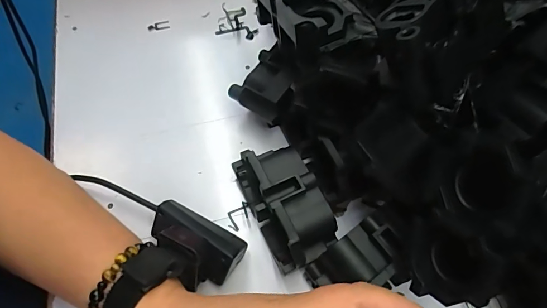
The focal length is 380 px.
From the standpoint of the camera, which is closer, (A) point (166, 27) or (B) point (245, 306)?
(B) point (245, 306)

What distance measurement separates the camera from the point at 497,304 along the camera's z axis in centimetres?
27.8

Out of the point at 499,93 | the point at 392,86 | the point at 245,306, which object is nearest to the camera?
the point at 245,306

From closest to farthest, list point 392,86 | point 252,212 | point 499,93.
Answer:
point 392,86
point 499,93
point 252,212

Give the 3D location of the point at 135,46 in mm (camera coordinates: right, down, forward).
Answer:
(-160, -126, 436)

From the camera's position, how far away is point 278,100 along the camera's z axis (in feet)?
1.01

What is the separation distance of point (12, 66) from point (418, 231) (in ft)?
6.55

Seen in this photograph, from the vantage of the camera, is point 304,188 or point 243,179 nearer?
point 304,188

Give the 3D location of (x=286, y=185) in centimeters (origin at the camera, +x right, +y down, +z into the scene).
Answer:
(1.0, 2.4, 27.9)

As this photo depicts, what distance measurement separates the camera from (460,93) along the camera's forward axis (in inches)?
8.65

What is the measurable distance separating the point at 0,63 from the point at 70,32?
163.1cm

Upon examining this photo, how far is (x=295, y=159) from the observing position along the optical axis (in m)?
0.30

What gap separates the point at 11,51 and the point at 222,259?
1.92 metres

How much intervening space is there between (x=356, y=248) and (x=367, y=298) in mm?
64

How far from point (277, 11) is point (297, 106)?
0.252 ft

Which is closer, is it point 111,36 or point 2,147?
point 2,147

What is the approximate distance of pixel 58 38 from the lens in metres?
0.43

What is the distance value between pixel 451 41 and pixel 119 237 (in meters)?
0.24

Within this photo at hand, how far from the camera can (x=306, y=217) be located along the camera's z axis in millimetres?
271

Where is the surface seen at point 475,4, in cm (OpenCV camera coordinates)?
(11.7, -8.7, 21.8)

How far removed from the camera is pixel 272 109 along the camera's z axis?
31.4 cm

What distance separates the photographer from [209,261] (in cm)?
26.4

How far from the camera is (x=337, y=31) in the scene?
0.896ft
